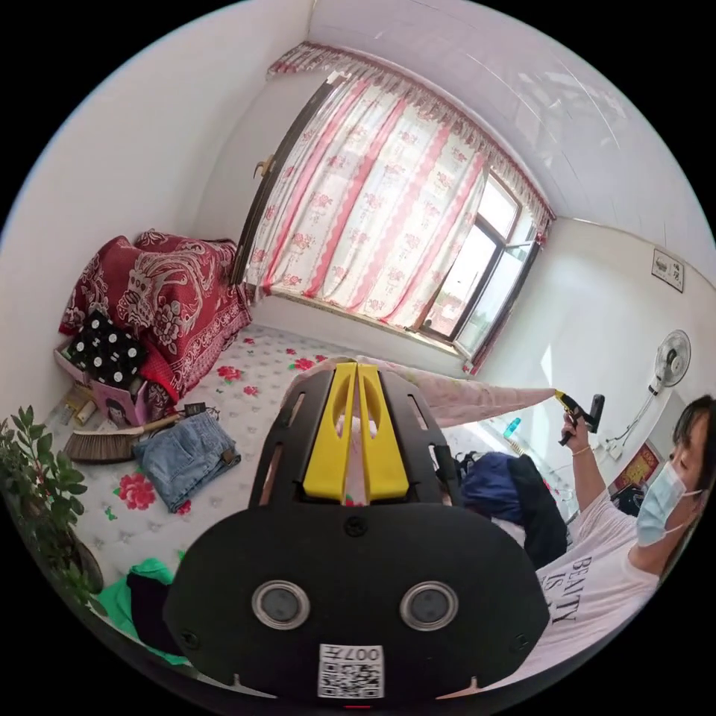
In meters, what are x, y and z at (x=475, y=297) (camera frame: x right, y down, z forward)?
(1.434, -0.825, 2.303)

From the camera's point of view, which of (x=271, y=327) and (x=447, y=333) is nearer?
(x=271, y=327)

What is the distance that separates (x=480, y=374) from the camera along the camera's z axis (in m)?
2.529

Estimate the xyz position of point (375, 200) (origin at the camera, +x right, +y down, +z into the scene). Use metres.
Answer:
(0.118, -1.248, 1.318)

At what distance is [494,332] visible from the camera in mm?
1975

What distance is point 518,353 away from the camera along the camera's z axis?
6.746ft

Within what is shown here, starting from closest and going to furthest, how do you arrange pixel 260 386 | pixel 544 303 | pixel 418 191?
pixel 260 386, pixel 418 191, pixel 544 303

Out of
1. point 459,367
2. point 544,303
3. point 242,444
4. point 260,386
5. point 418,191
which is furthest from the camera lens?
point 459,367

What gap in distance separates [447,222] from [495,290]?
3.593 ft

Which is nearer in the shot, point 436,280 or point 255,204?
point 255,204

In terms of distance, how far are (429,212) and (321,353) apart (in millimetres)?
1531

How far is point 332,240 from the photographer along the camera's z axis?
56.16 inches

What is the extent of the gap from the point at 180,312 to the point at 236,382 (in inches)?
19.72

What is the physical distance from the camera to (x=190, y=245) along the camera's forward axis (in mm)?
718

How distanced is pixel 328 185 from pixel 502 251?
221.7 centimetres

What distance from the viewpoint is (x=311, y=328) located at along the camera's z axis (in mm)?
1785

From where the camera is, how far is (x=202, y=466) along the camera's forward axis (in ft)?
1.740

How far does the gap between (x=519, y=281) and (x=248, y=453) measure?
8.546ft

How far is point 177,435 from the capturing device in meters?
0.551

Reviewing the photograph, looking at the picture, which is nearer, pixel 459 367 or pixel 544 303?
pixel 544 303

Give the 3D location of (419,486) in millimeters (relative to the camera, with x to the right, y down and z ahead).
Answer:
(19, 40, 60)

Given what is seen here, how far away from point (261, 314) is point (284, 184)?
1014 mm

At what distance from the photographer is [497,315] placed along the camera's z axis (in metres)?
1.893
